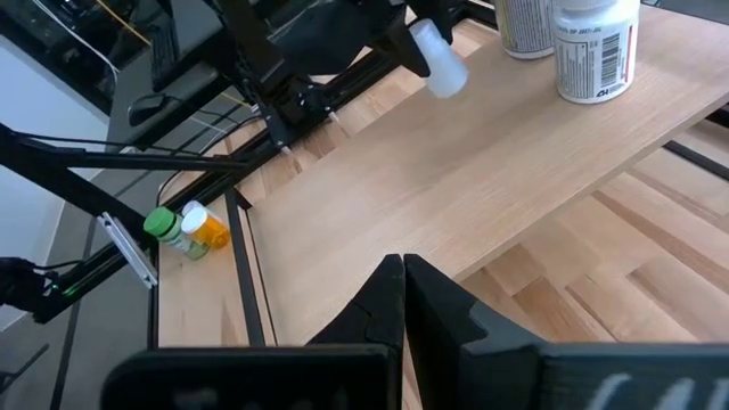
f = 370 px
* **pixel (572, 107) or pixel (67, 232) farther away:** pixel (67, 232)
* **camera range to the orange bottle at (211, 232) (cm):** 60
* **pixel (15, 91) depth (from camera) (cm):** 260
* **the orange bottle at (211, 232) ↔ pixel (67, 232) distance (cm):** 316
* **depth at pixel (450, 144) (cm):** 32
